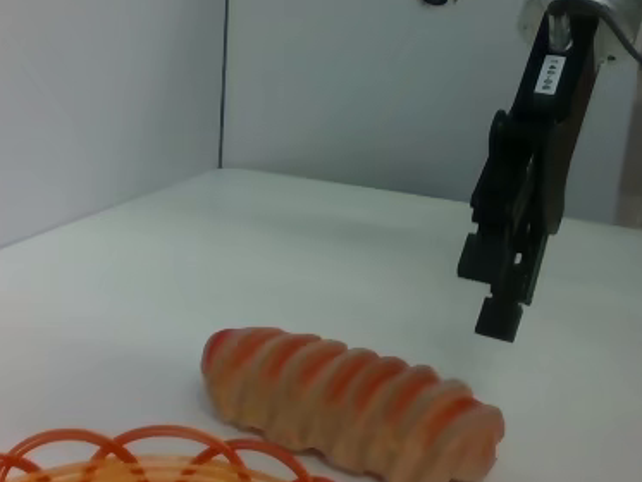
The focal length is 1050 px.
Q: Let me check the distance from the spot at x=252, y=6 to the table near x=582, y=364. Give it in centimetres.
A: 44.1
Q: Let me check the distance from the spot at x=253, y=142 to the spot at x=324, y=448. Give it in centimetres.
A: 49.7
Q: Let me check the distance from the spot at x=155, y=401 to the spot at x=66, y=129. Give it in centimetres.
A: 28.4
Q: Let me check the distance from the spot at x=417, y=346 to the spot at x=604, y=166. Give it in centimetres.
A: 32.4
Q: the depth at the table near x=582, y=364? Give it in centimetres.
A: 54.3
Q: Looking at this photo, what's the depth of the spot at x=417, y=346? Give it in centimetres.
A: 55.2
